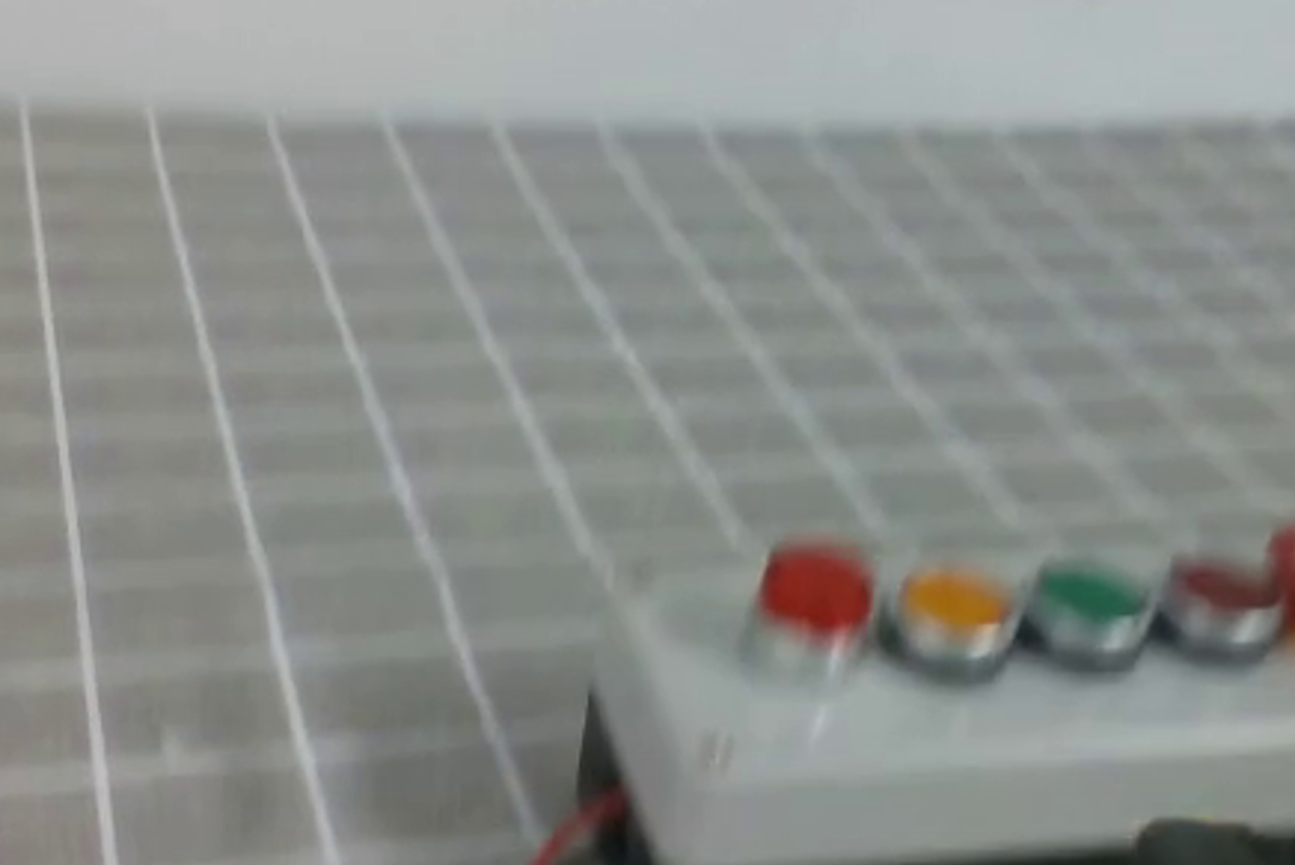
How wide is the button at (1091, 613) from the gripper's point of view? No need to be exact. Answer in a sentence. The real-world width of the button at (1091, 613) is close to 3 cm.
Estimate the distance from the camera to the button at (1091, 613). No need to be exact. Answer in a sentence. Relative to the camera, the button at (1091, 613) sits at a depth of 39 cm.
